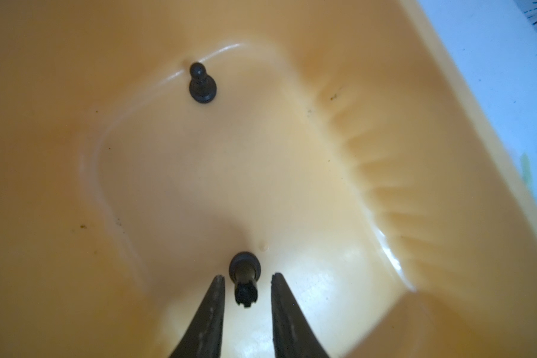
Question: The black pawn, the black rook: which is nearer to the fingertips? Answer in a sentence.
Answer: The black rook is the nearer one.

